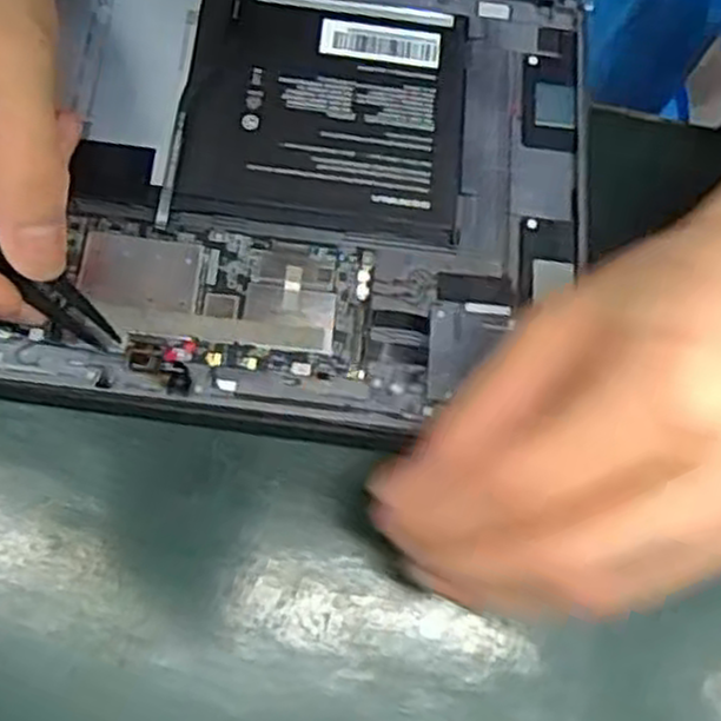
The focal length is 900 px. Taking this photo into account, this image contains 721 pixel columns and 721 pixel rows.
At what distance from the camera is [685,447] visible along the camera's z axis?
0.208 meters

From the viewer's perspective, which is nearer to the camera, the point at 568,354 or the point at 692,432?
the point at 692,432

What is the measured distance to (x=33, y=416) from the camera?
297mm

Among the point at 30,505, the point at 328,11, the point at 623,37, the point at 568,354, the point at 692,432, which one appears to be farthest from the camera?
the point at 623,37

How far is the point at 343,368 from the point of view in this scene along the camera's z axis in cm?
29.2

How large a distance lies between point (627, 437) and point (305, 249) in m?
0.129

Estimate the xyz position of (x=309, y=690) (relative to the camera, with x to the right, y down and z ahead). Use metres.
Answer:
(-0.017, 0.100, 0.292)

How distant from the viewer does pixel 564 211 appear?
0.315 metres

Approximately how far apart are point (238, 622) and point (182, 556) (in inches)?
1.06

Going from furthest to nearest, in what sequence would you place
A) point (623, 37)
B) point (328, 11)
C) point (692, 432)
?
1. point (623, 37)
2. point (328, 11)
3. point (692, 432)

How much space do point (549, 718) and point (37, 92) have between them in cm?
24.3

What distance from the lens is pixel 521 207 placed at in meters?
0.313

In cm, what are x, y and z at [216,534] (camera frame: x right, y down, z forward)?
(-4.8, 5.5, 29.9)

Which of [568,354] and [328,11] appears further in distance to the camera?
[328,11]

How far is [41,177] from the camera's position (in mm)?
226

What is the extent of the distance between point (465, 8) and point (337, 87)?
61mm

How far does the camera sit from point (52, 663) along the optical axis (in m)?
0.284

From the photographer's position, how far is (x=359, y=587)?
303 millimetres

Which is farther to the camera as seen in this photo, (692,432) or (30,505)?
(30,505)

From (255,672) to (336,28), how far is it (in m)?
0.220

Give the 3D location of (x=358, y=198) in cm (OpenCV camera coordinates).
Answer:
(-0.1, -5.6, 30.4)

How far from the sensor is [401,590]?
304mm

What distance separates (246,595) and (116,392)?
0.078 metres
